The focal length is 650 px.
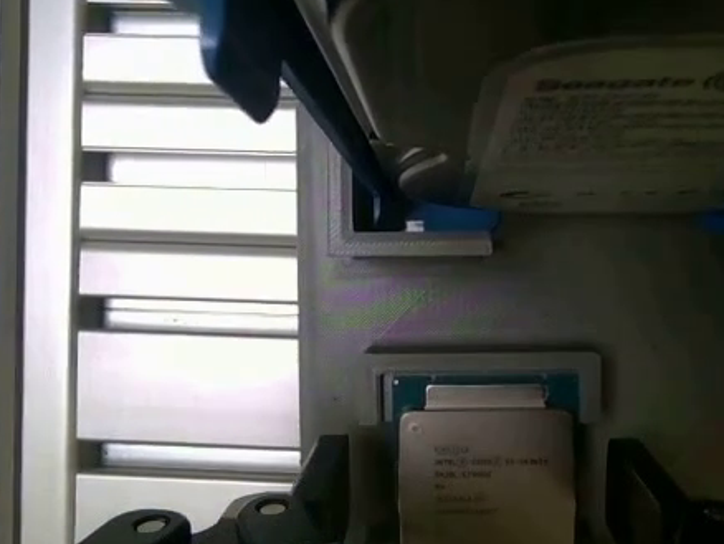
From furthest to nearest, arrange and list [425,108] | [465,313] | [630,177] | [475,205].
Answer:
[465,313]
[475,205]
[630,177]
[425,108]

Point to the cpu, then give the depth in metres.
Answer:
[486,483], 0.152 metres

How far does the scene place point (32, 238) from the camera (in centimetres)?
18.7

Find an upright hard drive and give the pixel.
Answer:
(706,114)

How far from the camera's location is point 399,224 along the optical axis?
0.483 feet

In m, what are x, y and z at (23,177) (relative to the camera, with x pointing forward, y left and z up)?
(0.189, 0.094, 0.026)

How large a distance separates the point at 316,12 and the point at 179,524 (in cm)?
8.1

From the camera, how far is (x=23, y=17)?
0.187 meters

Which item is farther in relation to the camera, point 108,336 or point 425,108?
point 108,336

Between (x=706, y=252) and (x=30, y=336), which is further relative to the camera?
(x=30, y=336)

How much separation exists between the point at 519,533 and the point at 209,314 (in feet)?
0.322

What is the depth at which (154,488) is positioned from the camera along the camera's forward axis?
0.185 metres

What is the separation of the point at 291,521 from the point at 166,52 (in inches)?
5.20

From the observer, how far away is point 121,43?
0.182 meters

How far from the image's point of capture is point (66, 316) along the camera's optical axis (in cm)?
18.6

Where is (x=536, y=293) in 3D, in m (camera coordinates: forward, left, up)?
(0.162, -0.044, -0.005)

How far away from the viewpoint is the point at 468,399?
15.4 cm

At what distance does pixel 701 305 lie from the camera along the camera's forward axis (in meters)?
0.157
